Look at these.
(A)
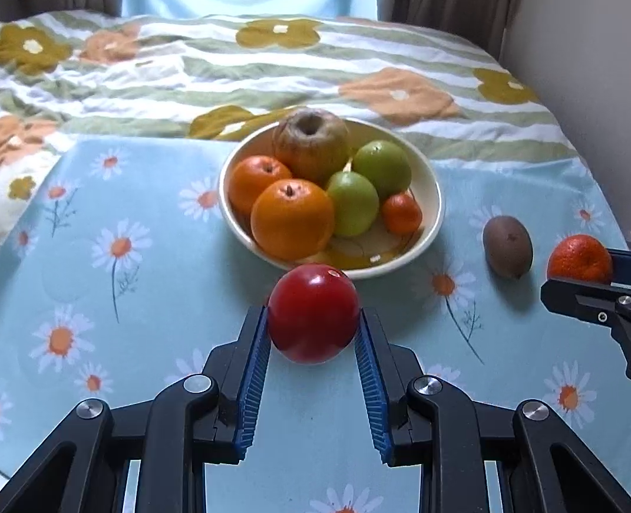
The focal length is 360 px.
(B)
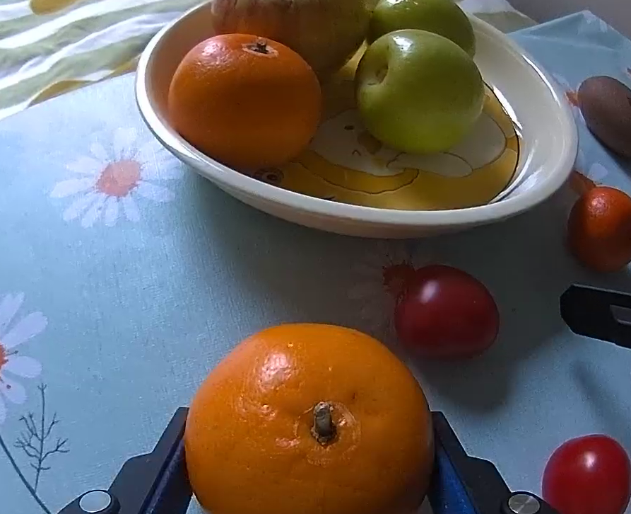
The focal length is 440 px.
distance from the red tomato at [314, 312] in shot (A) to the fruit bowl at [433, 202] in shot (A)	10 inches
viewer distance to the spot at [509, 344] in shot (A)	10 inches
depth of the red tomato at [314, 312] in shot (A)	4 inches
